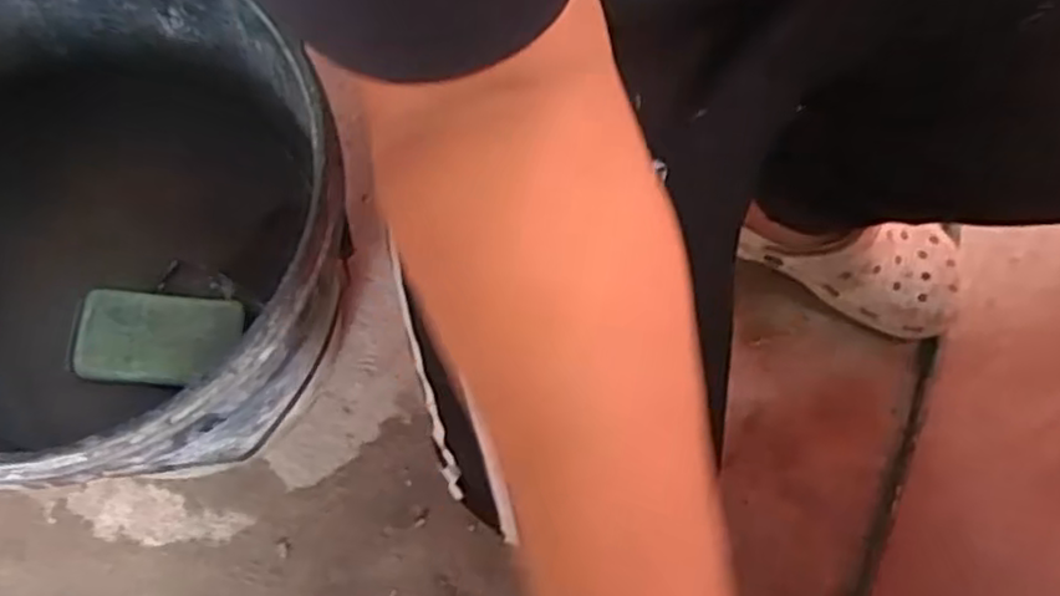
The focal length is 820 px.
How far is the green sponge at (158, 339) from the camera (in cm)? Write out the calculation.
Opposite edges: (75, 331), (237, 345)
Physical span ~ 10.8 cm
Span in pixels = sqrt((237 - 75)**2 + (345 - 331)**2) = 163 px
Distance from the camera = focal length * physical span / span in pixels = 820 * 10.8 / 163 = 54.3 cm
